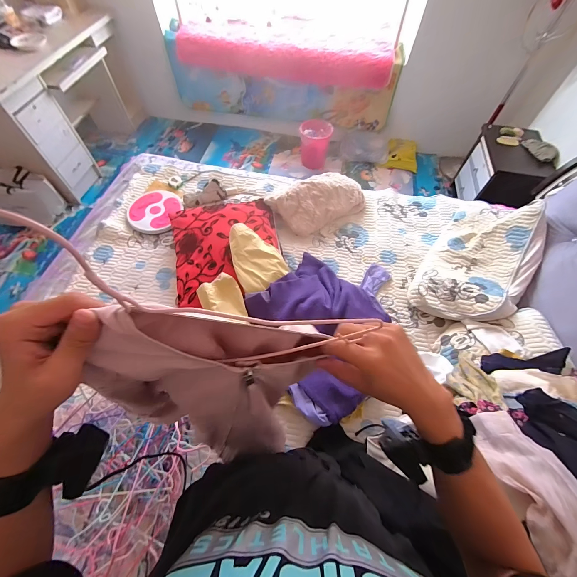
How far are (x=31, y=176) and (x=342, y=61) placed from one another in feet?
6.912

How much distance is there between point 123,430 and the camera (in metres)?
0.854

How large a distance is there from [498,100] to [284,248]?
6.217ft

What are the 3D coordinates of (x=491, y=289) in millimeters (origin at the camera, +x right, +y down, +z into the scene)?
(760, 4, 1034)

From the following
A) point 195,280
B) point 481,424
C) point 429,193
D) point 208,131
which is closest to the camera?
point 481,424

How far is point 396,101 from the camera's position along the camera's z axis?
7.671 feet

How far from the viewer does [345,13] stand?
2.025 metres

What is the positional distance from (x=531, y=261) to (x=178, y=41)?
7.981ft

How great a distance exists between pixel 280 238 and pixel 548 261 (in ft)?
3.617

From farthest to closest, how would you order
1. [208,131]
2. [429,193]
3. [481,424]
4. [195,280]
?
[208,131], [429,193], [195,280], [481,424]

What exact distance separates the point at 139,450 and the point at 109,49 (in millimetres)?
2454

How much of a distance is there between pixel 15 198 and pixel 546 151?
10.218ft

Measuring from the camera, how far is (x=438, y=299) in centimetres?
108.0

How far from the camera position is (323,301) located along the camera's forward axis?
103.4 cm

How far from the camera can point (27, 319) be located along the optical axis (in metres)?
0.195

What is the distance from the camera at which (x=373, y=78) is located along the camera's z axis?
1927mm

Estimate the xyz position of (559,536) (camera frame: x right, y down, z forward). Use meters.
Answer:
(0.419, 0.383, 0.427)

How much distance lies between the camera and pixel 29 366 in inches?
7.94

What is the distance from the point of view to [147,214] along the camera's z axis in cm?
129.7

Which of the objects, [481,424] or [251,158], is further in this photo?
[251,158]

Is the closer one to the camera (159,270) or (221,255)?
(221,255)

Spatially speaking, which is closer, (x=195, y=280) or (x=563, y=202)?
(x=195, y=280)

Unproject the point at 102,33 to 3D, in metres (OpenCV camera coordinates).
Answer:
(-1.196, -1.639, 1.770)
